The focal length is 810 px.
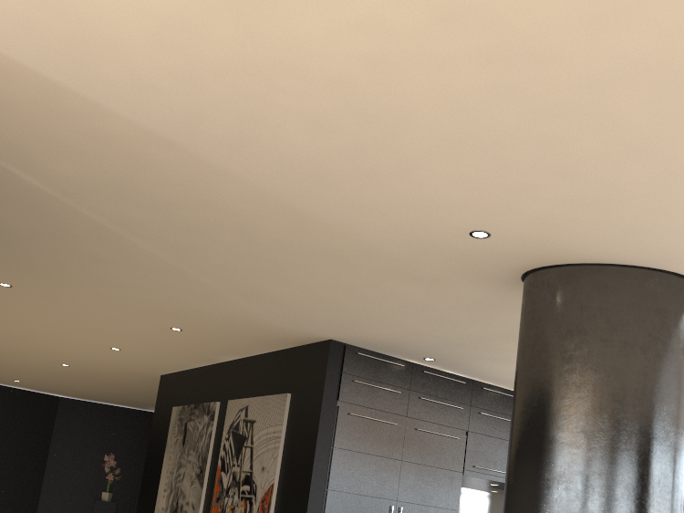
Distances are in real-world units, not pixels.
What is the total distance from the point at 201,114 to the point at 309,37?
74cm

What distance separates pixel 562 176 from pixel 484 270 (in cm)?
125

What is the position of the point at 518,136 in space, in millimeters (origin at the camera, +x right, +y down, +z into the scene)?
(647, -434, 3045)

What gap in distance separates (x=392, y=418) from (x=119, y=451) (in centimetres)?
793

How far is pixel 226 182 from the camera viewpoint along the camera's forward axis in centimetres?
381

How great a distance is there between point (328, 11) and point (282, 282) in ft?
9.42

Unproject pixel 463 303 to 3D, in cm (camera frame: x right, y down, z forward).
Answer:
(77, 30, 512)

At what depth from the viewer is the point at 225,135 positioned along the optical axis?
3361mm

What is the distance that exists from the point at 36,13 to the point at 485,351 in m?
4.39

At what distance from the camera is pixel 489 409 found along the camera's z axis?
24.1 ft

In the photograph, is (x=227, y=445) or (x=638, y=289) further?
(x=227, y=445)

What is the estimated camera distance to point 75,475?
12.9 meters

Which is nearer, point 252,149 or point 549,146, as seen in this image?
point 549,146

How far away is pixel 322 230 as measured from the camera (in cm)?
423

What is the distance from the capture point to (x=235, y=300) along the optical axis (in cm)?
580

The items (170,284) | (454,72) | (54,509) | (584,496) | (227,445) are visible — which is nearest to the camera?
(454,72)

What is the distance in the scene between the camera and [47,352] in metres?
9.10

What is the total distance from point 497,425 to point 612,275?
3571 millimetres

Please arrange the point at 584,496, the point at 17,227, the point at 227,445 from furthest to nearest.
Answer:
the point at 227,445
the point at 17,227
the point at 584,496

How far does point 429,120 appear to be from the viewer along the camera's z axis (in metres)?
3.02

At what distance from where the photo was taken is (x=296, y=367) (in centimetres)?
688

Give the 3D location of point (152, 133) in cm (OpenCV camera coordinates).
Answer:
(-78, -50, 344)

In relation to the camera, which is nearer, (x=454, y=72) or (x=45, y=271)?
(x=454, y=72)
